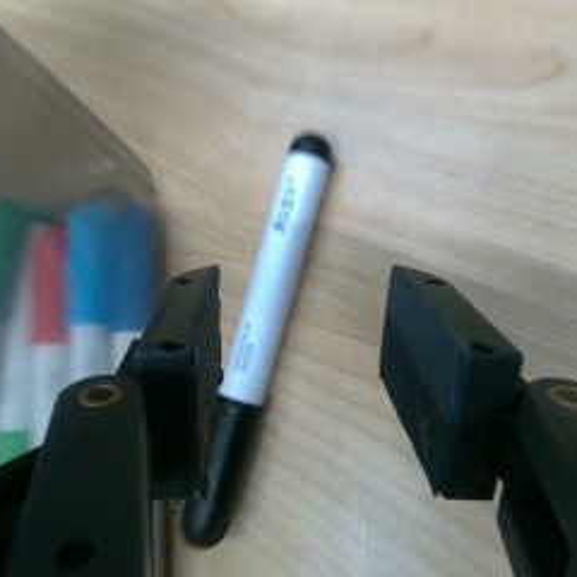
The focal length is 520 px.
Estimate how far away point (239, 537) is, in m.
0.167
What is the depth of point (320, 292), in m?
0.172
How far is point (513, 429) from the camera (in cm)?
7.3
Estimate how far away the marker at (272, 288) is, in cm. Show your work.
Real size ≈ 13.3 cm
Edge pixels: (200, 543), (316, 136)
Size in the image = √((316 − 200)² + (543 − 136)²) = 423 px
Distance = focal length × real size / size in the image = 520 × 13.3 / 423 = 16.3 cm
